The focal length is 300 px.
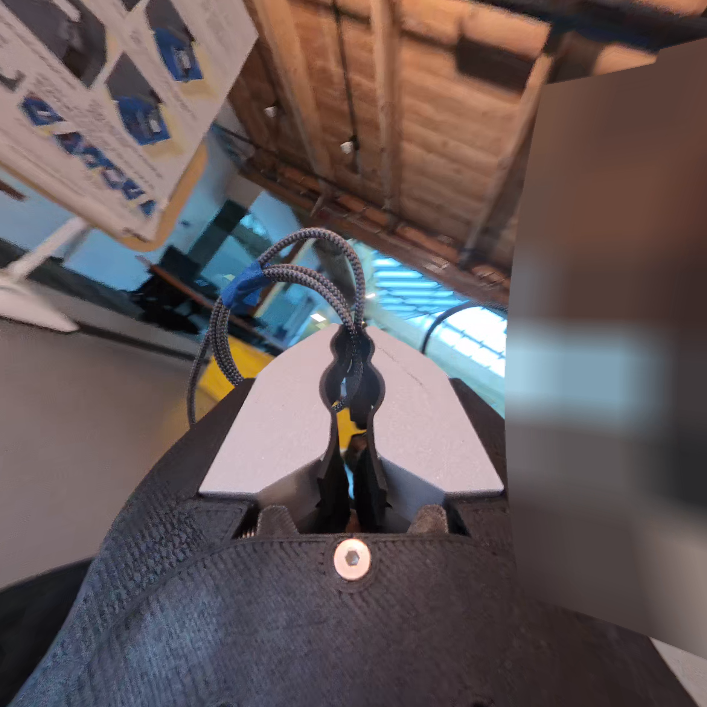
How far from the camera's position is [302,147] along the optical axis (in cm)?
464.3

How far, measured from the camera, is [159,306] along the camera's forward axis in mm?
2428

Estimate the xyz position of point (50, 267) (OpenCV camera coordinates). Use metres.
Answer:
(-3.538, -1.006, 3.569)

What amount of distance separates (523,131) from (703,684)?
3.113 m

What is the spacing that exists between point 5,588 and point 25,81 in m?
0.463

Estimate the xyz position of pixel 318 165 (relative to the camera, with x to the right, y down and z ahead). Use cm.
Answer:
(-49.0, -273.3, 437.1)

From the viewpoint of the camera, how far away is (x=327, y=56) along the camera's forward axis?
3.049 metres

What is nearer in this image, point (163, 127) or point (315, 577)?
point (315, 577)

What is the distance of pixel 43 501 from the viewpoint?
180mm

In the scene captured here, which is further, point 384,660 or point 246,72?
point 246,72

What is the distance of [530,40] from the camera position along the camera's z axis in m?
2.018

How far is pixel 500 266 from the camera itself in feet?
14.162

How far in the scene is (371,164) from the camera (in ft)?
13.402

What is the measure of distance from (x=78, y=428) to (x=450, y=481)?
1.043ft

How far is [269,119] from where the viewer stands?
4.535m

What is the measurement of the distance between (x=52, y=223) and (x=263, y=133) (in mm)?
3145

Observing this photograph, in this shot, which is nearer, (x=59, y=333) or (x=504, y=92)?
(x=59, y=333)
